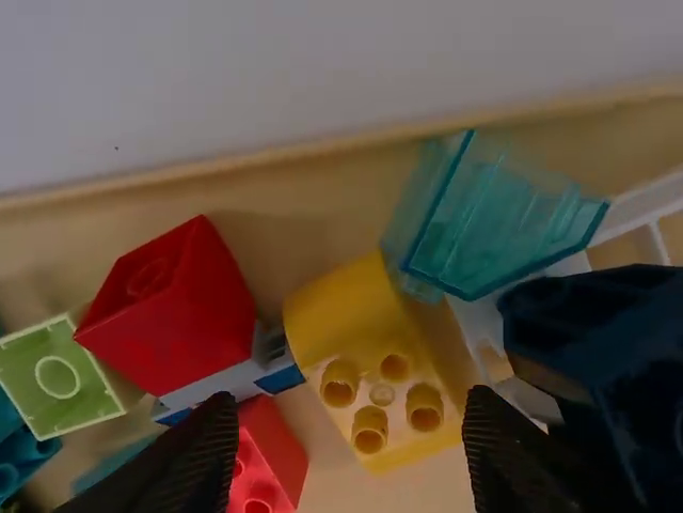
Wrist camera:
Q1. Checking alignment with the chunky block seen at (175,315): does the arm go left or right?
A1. It's left for the chunky block seen at (175,315).

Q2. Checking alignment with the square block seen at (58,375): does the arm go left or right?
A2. It's left for the square block seen at (58,375).

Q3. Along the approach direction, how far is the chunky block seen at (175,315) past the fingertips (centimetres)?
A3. 1.4 centimetres in the pointing direction.

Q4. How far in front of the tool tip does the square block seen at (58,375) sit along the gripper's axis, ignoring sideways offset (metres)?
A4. 0.022 metres forward.

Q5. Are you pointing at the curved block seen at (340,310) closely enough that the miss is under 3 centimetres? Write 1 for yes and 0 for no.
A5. 1

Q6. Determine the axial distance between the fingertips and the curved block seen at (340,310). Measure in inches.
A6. Something like 0.9 inches.

